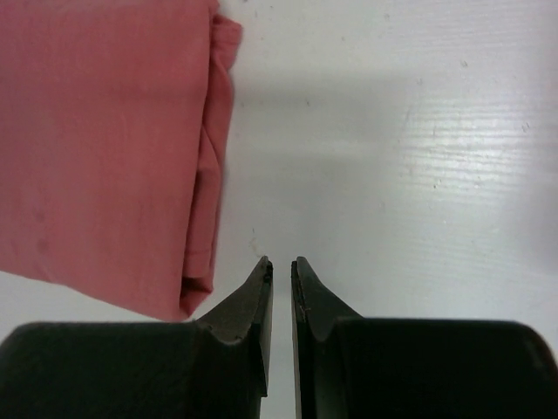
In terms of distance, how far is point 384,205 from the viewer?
21.5 cm

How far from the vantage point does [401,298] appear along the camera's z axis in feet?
0.739

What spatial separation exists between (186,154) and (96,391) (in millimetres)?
200

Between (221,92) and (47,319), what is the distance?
0.266 metres

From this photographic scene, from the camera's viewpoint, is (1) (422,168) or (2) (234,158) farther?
(2) (234,158)

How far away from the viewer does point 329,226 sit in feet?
0.745

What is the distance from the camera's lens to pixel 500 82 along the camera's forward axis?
185 millimetres

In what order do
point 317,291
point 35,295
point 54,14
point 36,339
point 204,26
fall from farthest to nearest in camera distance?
point 35,295
point 54,14
point 204,26
point 317,291
point 36,339

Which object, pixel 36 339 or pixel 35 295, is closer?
pixel 36 339

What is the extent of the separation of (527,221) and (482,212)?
0.078 feet

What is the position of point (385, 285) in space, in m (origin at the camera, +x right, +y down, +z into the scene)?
(0.068, 0.046, 0.226)

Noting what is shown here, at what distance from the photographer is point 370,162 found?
211mm

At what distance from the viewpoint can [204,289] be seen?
10.12 inches

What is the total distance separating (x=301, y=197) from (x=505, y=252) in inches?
4.99

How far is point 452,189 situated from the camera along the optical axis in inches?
7.99

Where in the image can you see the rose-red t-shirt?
(105, 148)

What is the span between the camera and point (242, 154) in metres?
0.232

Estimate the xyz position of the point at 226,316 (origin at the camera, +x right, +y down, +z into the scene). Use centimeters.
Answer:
(-1.4, 2.5, 8.5)
